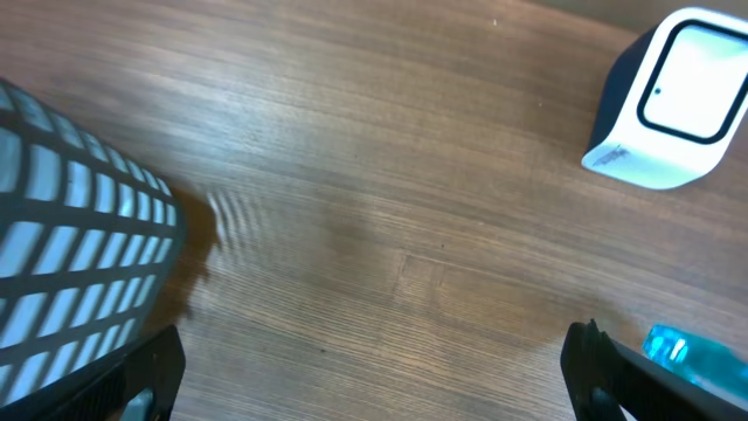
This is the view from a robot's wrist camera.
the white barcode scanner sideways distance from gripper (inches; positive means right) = 9.3
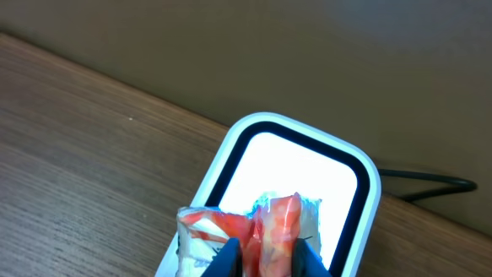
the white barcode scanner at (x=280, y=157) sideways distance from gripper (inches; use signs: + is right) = 0.3
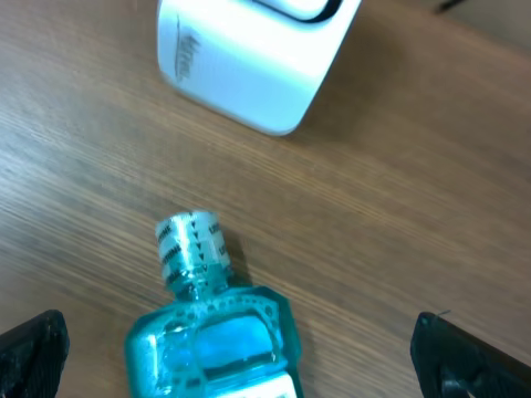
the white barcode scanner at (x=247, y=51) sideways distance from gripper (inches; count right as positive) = 0.1
